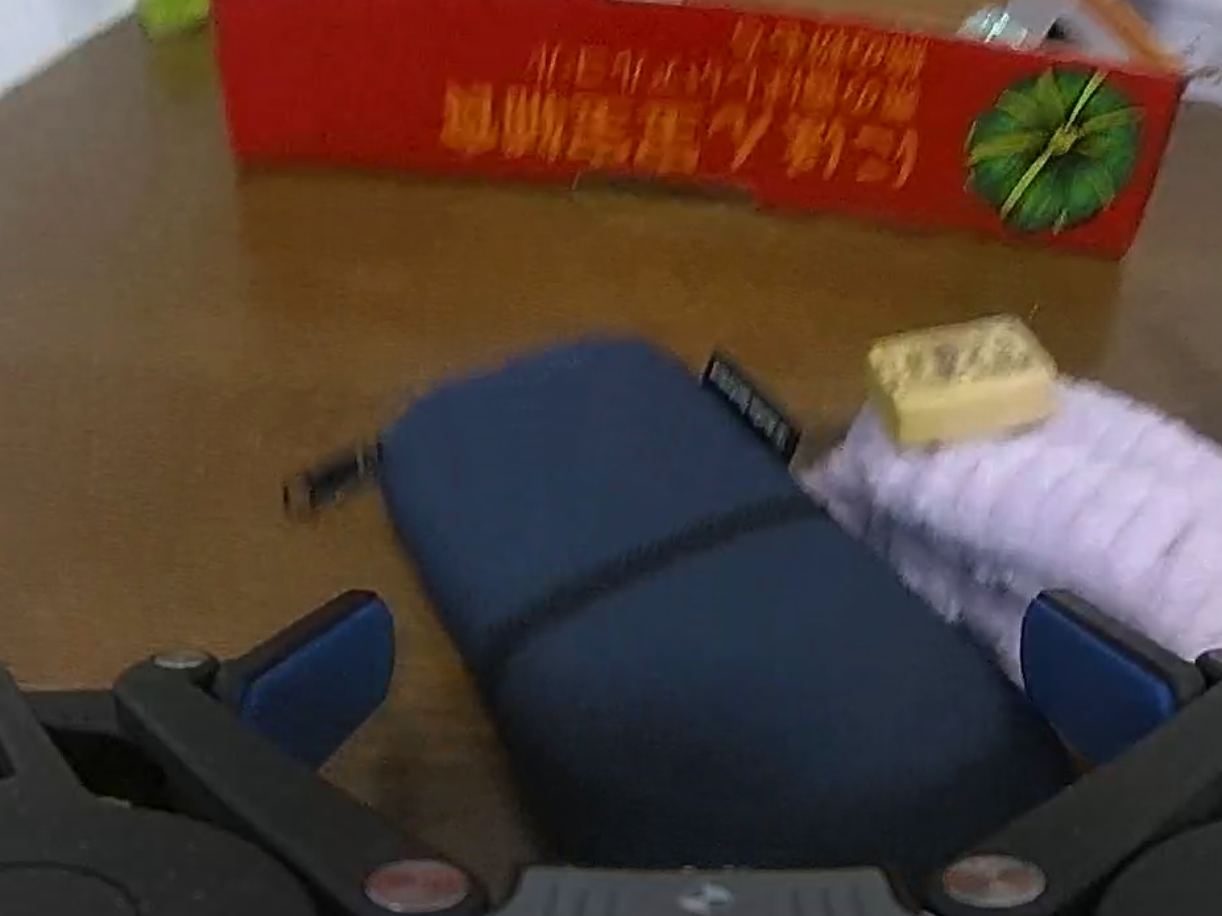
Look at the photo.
Query: Which way, closer to the camera or farther from it, must the open red box located at (688, 108) be carried to arrive at the small cream block located at (964, 380)?
(1) farther
(2) closer
Result: 2
Query: To get to the small cream block located at (964, 380), must the navy pouch move right or left in the picture?
(1) right
(2) left
Result: 1
Query: In the wrist camera image, does the open red box located at (688, 108) need to be moved right or left to be at the small cream block located at (964, 380)?
(1) right
(2) left
Result: 1
Query: does moving the navy pouch to the open red box located at (688, 108) mean bringing it closer to the camera or farther from the camera?
(1) farther
(2) closer
Result: 1
Query: Looking at the picture, is the small cream block located at (964, 380) down or up from the open red box located at (688, 108)? Just say which.
(1) down
(2) up
Result: 1
Query: Moving the open red box located at (688, 108) toward the navy pouch: up or down, as seen in the picture?
(1) down
(2) up
Result: 1
